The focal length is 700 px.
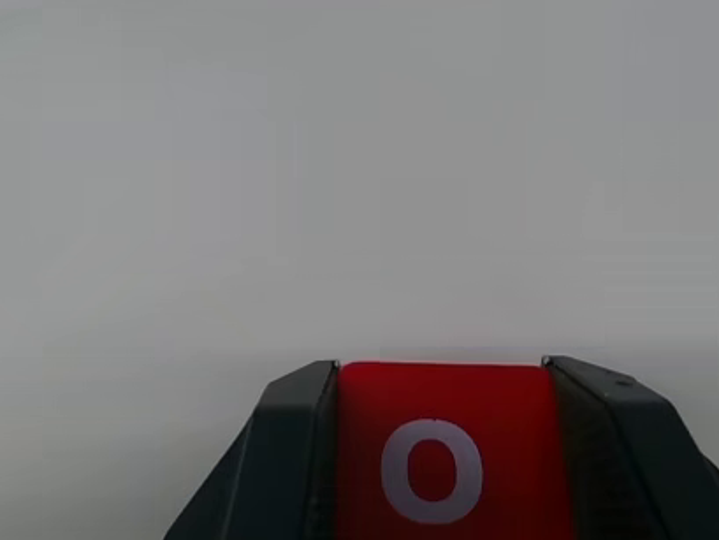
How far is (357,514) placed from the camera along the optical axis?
8.7 centimetres

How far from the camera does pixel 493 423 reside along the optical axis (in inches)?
3.51

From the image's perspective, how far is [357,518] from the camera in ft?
0.284

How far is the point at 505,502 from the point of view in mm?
87

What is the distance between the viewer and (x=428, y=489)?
87 mm

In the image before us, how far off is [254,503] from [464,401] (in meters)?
0.036

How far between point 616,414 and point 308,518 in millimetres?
34

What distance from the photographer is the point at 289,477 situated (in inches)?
2.57

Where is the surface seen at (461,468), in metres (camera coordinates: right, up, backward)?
(0.013, -0.026, -0.088)

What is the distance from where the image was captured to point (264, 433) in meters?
0.070

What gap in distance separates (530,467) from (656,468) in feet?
0.082

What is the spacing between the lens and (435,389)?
9.1cm

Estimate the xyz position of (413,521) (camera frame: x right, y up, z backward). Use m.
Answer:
(0.007, -0.032, -0.086)

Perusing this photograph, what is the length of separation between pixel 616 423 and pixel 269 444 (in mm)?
36

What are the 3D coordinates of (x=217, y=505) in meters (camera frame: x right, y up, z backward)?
(-0.014, -0.022, -0.065)

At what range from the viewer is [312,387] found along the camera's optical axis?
8.2 centimetres
